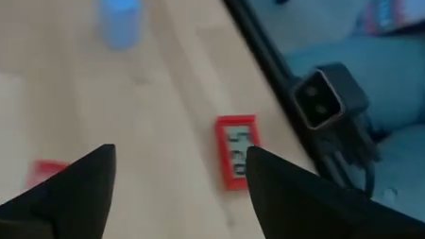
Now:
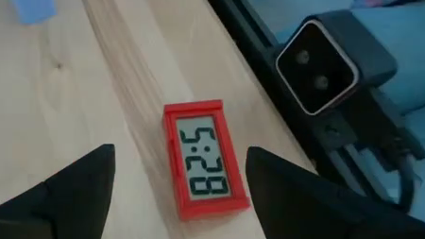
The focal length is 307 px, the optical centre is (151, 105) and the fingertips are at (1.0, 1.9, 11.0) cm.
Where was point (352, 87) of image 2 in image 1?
[339, 114]
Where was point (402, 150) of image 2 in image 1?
[368, 157]
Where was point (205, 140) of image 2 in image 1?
[243, 140]
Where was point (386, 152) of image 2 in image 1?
[360, 157]
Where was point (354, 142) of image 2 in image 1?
[341, 150]
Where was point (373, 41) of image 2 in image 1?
[355, 85]
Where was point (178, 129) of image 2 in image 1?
[225, 133]
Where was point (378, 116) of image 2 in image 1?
[355, 134]
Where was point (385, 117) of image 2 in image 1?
[359, 135]
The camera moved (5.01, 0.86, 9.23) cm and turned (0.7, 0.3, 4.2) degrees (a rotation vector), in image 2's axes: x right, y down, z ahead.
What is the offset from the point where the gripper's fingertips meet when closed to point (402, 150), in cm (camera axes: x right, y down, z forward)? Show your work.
Same point in image 1: (368, 157)
Lens distortion: small
Without the rotation = (368, 157) rotated by (-0.7, -0.3, -4.2) degrees = (369, 145)
Parallax in x = 369 - 402 = -33 px
Pixels from centre = 369 - 151 = 218 px
Depth = (focal length × move right - pixels from centre × move ahead) / parallax = (307 × 5.01 - 218 × 9.23) / (-33) = (1538.07 - 2012.14) / (-33) = -474.07 / (-33) = 14.4 cm
Right of the camera ≈ 12.0 cm
Down from the camera ≈ 2.1 cm
Offset = (right, down, depth) - fingertips = (12.0, 2.1, 14.4) - (1.0, 1.9, 11.0) = (11.0, 0.2, 3.4) cm
Would closing now pinch that exact spot? no
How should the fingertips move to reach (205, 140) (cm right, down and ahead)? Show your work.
Same point in image 1: (243, 140)
Lens distortion: small
Without the rotation = (243, 140) rotated by (-0.7, -0.3, -4.2) degrees = (244, 137)
Parallax in x = 244 - 205 = 39 px
Pixels from centre = 244 - 151 = 93 px
Depth = (focal length × move right - pixels from centre × move ahead) / parallax = (307 × 5.01 - 93 × 9.23) / 39 = (1538.07 - 858.39) / 39 = 679.68 / 39 = 17.4 cm
Right of the camera = (x - centre x) × depth / focal length = (205 - 151) × 17.4 / 307 = 3.1 cm
Down from the camera = (y - centre y) × depth / focal length = (140 - 105) × 17.4 / 307 = 2.0 cm
Offset = (right, down, depth) - fingertips = (3.1, 2.0, 17.4) - (1.0, 1.9, 11.0) = (2.1, 0.1, 6.4) cm
Would closing now pinch that exact spot? no
